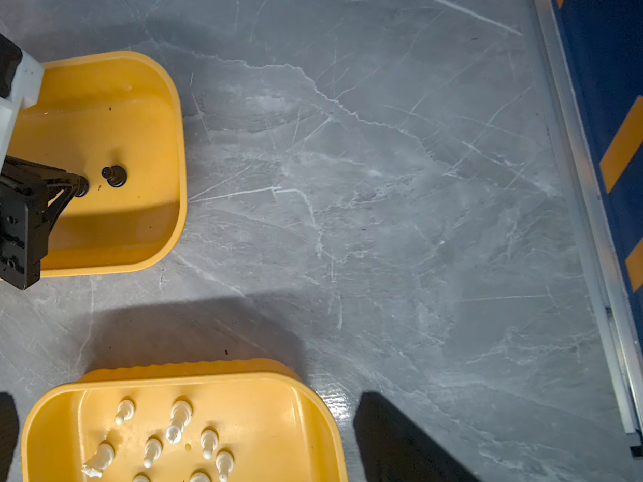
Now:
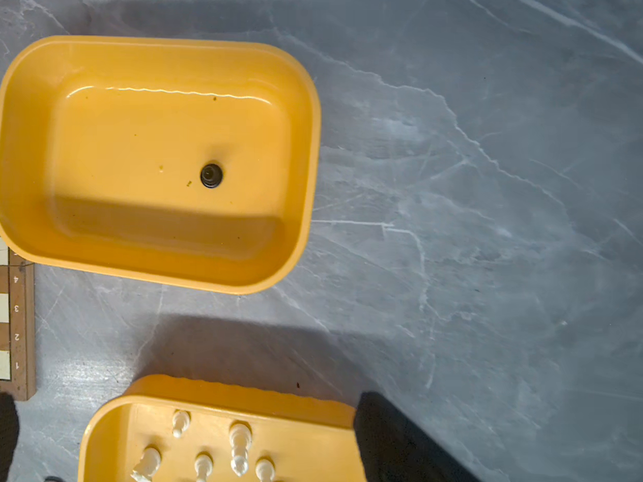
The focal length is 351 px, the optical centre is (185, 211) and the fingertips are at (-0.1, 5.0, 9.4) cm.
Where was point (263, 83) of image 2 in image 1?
[140, 86]
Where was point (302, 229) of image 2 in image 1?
[181, 198]
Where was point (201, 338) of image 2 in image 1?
[133, 327]
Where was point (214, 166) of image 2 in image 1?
[117, 167]
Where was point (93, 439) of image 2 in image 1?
[34, 433]
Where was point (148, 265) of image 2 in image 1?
[72, 263]
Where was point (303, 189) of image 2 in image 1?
[178, 165]
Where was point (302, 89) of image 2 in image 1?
[164, 83]
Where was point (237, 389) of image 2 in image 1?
[169, 366]
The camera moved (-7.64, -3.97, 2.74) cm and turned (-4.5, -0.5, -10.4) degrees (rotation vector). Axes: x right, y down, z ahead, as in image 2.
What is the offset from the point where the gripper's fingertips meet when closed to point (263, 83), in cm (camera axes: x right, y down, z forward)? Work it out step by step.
Same point in image 1: (140, 86)
Lens distortion: small
Corrected for the turn = (140, 86) rotated by (4.5, 0.5, 10.4) degrees = (168, 48)
Shift in x = 168 − 263 = -95 px
Pixels from centre = 168 − 185 = -17 px
Depth = (focal length × move right − pixels from centre × move ahead) / shift = (351 × (-7.64) − (-17) × 2.74) / (-95) = (-2681.64 − (-46.58)) / (-95) = -2635.06 / (-95) = 27.7 cm
Right of the camera ≈ 6.2 cm
Down from the camera ≈ -9.5 cm
Offset = (right, down, depth) − fingertips = (6.2, -9.5, 27.7) − (-0.1, 5.0, 9.4) = (6.3, -14.5, 18.3) cm
Between the fingers? no
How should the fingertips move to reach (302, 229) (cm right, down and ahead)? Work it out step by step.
Same point in image 1: (181, 198)
Lens distortion: small
Corrected for the turn = (181, 198) rotated by (4.5, 0.5, 10.4) degrees = (189, 170)
Shift in x = 189 − 302 = -113 px
Pixels from centre = 189 − 185 = 4 px
Depth = (focal length × move right − pixels from centre × move ahead) / shift = (351 × (-7.64) − 4 × 2.74) / (-113) = (-2681.64 − 10.96) / (-113) = -2692.6 / (-113) = 23.8 cm
Right of the camera = (x − centre x) × depth / focal length = (302 − 185) × 23.8 / 351 = 7.9 cm
Down from the camera = (y − centre y) × depth / focal length = (229 − 211) × 23.8 / 351 = 1.2 cm
Offset = (right, down, depth) − fingertips = (7.9, 1.2, 23.8) − (-0.1, 5.0, 9.4) = (8.0, -3.8, 14.4) cm
Between the fingers? no
